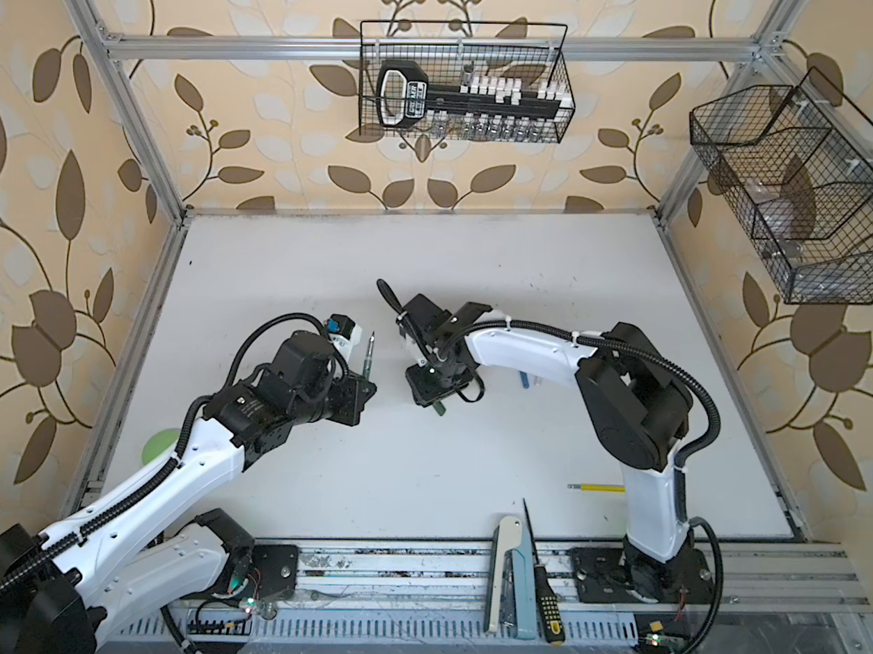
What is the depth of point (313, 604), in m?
0.727
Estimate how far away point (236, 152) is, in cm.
113.4
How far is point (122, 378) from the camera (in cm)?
100.8
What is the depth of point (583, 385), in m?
0.509
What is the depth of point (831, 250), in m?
0.751
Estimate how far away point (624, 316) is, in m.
1.056
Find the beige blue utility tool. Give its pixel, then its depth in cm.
(511, 597), 70.9 cm
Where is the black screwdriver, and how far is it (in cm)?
(549, 601), 70.8 cm
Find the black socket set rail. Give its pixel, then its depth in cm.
(472, 107), 85.8 cm
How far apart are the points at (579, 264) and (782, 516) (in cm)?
54.9
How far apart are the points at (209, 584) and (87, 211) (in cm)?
65.1
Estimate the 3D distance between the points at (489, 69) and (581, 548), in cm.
83.1
